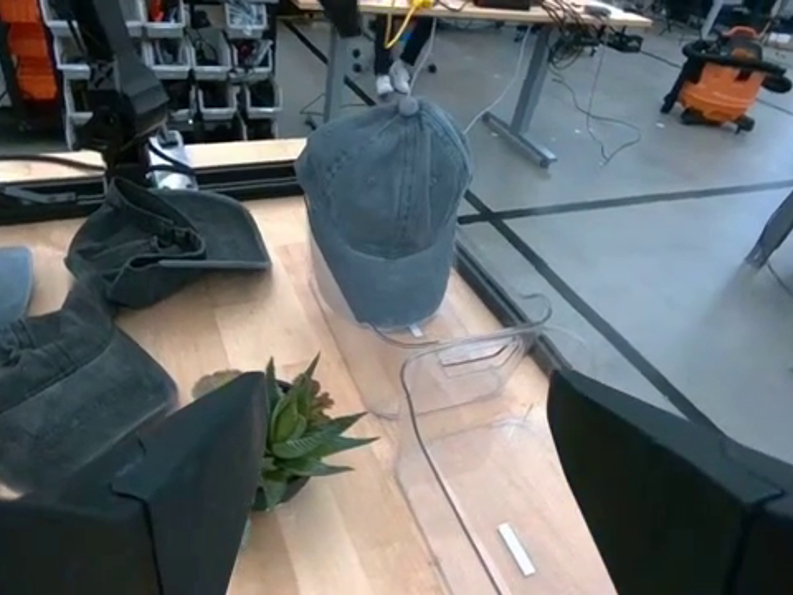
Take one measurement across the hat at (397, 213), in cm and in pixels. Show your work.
True span ≈ 19.3 cm
Edge pixels: (366, 110), (428, 316)
Span in the image = √((428 - 366)² + (316 - 110)²) = 215 px
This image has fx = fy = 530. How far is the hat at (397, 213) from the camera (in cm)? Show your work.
Distance = focal length × true span / span in the image = 530 × 19.3 / 215 = 47.6 cm
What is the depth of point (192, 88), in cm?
223.7
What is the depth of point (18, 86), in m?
2.41
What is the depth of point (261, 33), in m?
2.22
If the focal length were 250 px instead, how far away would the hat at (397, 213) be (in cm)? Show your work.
Distance = focal length × true span / span in the image = 250 × 19.3 / 215 = 22.4 cm
